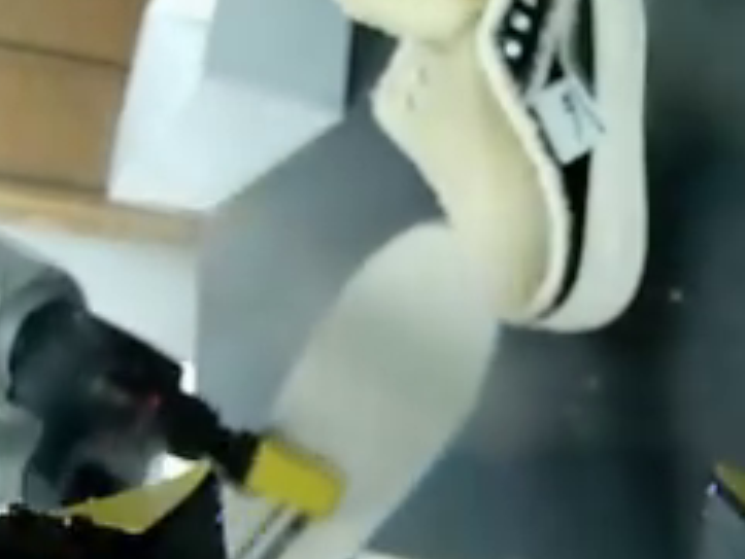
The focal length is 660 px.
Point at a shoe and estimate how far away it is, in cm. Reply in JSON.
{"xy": [508, 94], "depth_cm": 27.5}
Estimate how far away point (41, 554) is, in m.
0.062
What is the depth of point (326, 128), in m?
0.601
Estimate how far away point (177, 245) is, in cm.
157.6
